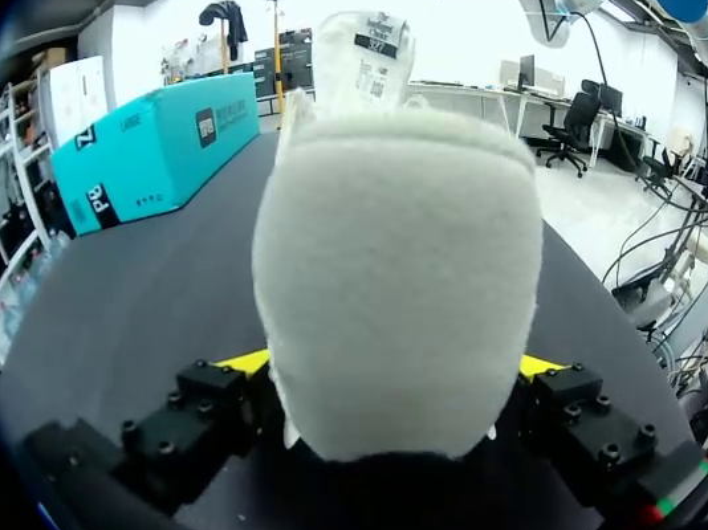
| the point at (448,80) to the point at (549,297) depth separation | 2.29 m |
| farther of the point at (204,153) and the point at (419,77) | the point at (419,77) |
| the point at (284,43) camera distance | 1.96 m |
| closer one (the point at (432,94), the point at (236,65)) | the point at (236,65) |
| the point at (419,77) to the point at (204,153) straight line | 2.92 m |
